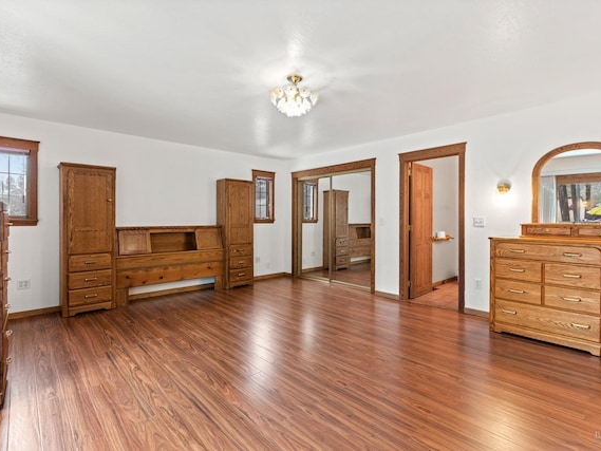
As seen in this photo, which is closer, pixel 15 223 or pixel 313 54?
pixel 313 54

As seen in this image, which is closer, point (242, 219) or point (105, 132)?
point (105, 132)

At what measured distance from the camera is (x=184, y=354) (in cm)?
287

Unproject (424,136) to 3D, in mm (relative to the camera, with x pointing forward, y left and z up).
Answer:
(4644, -1795, 1291)

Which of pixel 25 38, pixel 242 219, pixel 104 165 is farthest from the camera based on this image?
pixel 242 219

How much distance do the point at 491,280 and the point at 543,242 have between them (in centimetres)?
64

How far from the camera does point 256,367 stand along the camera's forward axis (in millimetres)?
2637

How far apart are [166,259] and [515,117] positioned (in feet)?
16.8

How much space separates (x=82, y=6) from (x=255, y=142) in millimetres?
3402

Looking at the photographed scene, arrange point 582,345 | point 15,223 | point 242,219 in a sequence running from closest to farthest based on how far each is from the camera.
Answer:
point 582,345, point 15,223, point 242,219

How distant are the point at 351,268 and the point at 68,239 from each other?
5112mm

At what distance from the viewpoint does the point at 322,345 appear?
3087 millimetres

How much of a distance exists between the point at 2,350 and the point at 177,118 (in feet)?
9.72

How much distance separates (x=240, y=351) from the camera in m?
2.95

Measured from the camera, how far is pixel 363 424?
1.91 metres

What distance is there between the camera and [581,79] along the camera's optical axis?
2954 millimetres

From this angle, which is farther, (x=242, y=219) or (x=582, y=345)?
(x=242, y=219)

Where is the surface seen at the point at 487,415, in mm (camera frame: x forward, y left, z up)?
(1993, -1162, -1184)

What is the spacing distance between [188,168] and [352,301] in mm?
3545

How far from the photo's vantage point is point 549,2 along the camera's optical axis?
1909mm

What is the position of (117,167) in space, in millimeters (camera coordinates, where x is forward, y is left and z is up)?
(4705, 2760, 875)

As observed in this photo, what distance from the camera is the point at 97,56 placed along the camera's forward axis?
2453mm

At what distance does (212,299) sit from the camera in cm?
488
